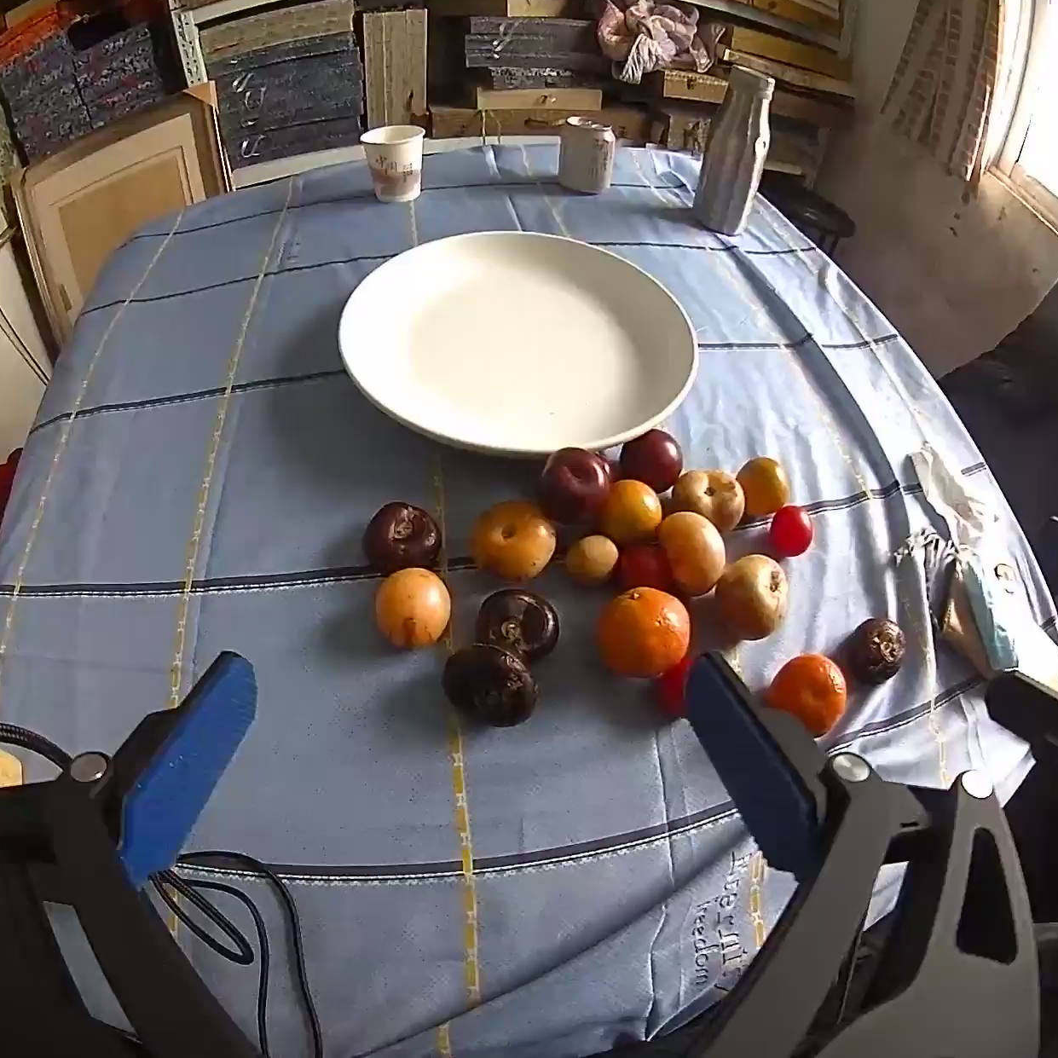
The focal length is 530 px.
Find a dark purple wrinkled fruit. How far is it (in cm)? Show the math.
Location: (402, 532)
Opposite edges: (363, 543), (438, 529)
Size in the image = sqrt((438 - 363)**2 + (543 - 529)**2) = 76 px
Real size ~ 4.2 cm
Distance from the camera = focal length * real size / size in the image = 530 * 4.2 / 76 = 29.3 cm
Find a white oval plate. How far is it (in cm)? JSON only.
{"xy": [521, 343], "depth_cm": 37.8}
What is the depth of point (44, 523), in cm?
30.4
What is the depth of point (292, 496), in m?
0.320
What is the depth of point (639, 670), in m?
0.230
